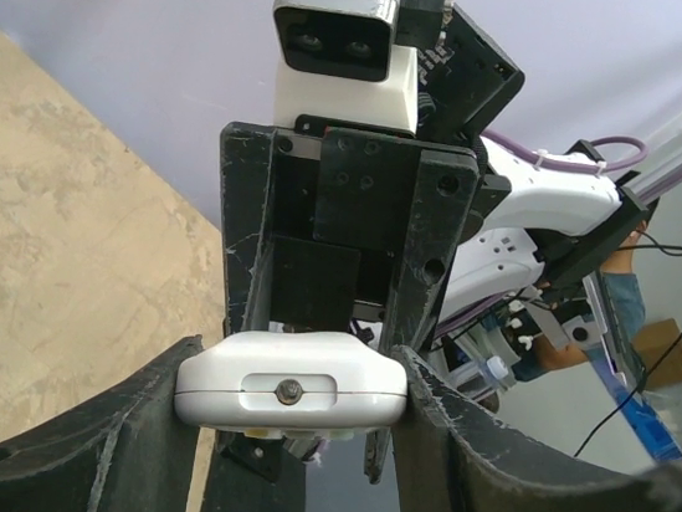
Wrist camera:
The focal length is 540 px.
- measured depth of pixel (x=390, y=322): 0.203 m.
- pixel (x=96, y=492) distance from lens: 0.071 m.
- 3D dist pixel (x=450, y=129) to pixel (x=537, y=421): 2.703 m.
- pixel (x=377, y=226)-to-pixel (x=134, y=327) depth gap: 0.266 m.
- pixel (x=573, y=219) depth estimate: 0.468 m.
- farther-by pixel (x=537, y=421) vs pixel (x=450, y=129): 2.382 m.
